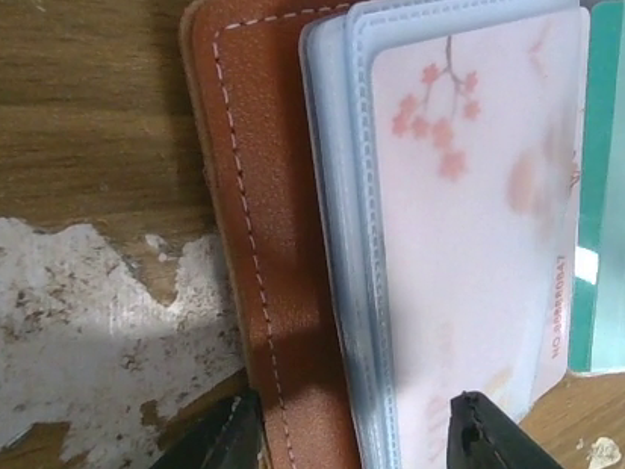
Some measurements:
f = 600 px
> What's the distance from my viewpoint to the spot at [170, 191]? (in cm) Just the number.
8.0
> How much distance separates the camera from the spot at [368, 241]? (in cm) Just the number.
8.8
> Find the distance between the spot at [427, 259] and the camera. (in cm) Just the number.
9.8
> I need the actual distance from the spot at [368, 241] to the spot at [94, 407], not the on-screen one. (in cm) Just the number.
4.4
